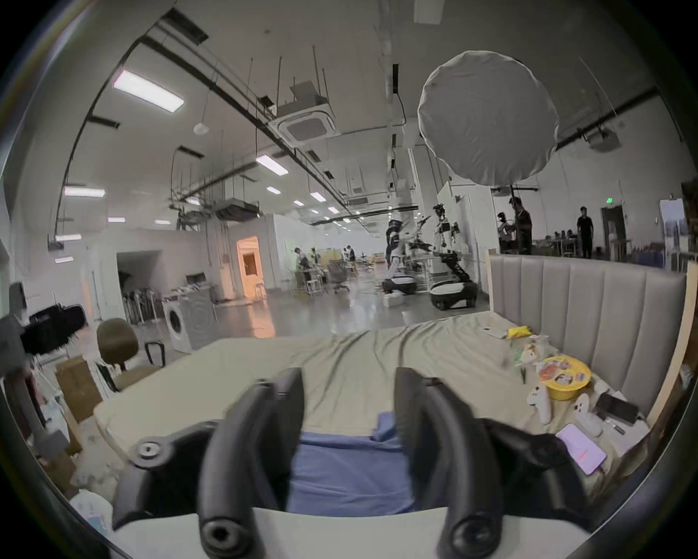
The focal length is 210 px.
Operator: How far is the point at (504, 274) from me, looking through this camera (m)? Answer in JSON.
Robot: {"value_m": 0.93}
Operator: Identify whichever of the point at (234, 267) and the point at (188, 143) lies farther from the camera. Answer in JSON.
Robot: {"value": "point at (234, 267)"}
Operator: From this vantage point, how far off is the point at (436, 310) (m)? Answer in JSON.
Robot: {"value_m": 2.88}
Operator: dist the point at (504, 274) to the point at (188, 415) (m)? Answer in JSON.
Robot: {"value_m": 1.57}
Operator: Does the point at (188, 415) lie beyond 0.32 m of the camera? Answer in JSON.
Robot: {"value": true}
